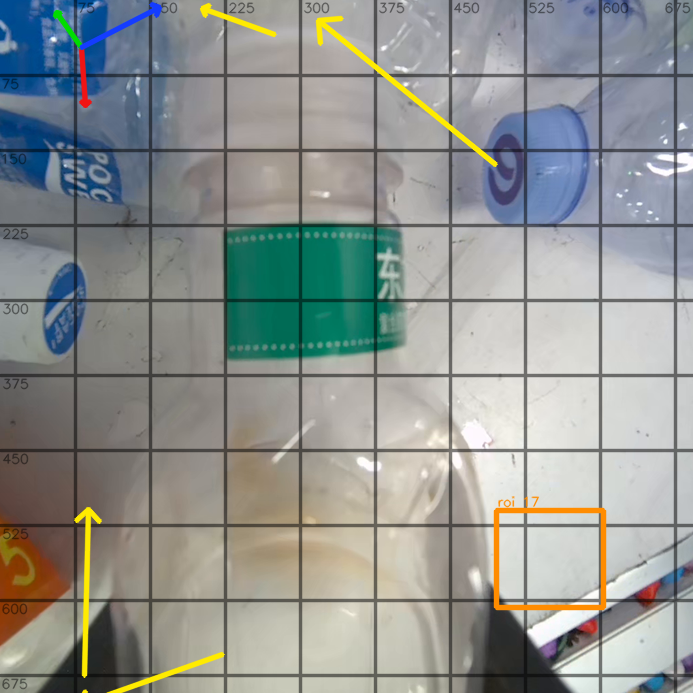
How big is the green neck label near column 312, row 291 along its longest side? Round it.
Roughly 3 centimeters

